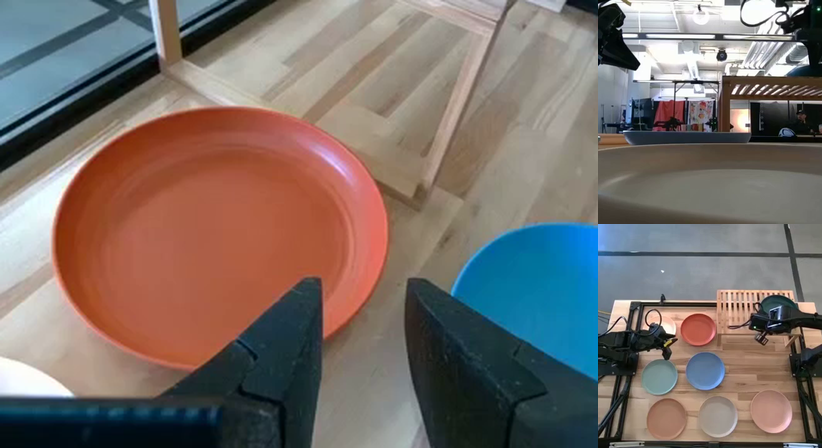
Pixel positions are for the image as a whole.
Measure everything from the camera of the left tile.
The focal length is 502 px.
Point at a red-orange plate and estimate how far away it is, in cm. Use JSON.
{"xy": [215, 233], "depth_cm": 32.7}
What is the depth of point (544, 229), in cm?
32.0
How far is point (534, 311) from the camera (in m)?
0.311
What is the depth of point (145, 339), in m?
0.272
